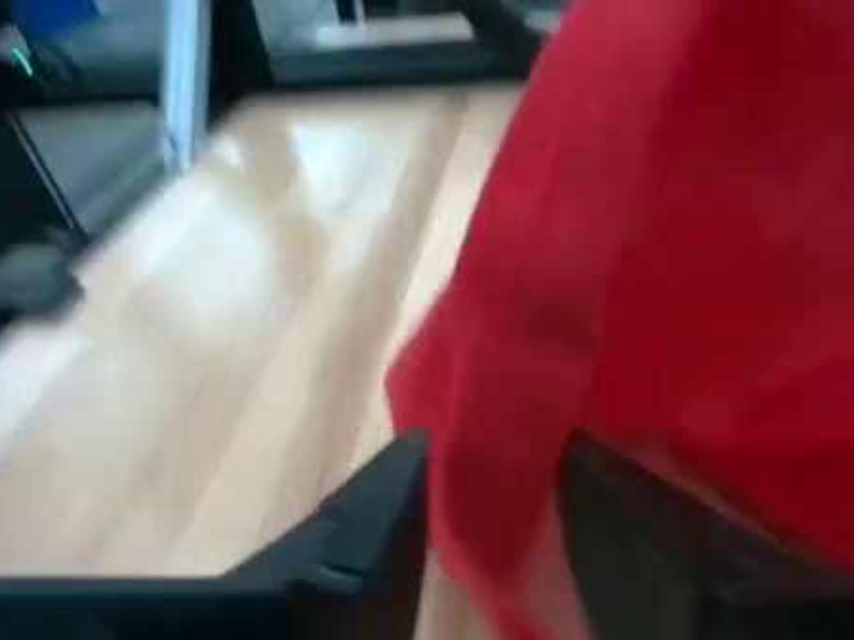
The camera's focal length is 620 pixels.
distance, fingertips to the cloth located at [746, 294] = 75 mm
